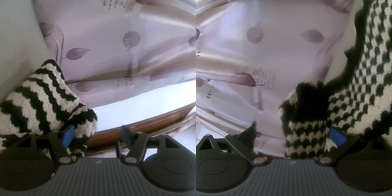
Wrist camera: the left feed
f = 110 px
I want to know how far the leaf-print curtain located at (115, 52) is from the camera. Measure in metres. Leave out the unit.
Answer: 0.424
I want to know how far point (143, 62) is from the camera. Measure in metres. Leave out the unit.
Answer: 0.482
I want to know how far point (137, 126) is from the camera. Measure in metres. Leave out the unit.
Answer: 1.125
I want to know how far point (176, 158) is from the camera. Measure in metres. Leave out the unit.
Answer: 0.050
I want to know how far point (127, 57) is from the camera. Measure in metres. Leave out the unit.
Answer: 0.448
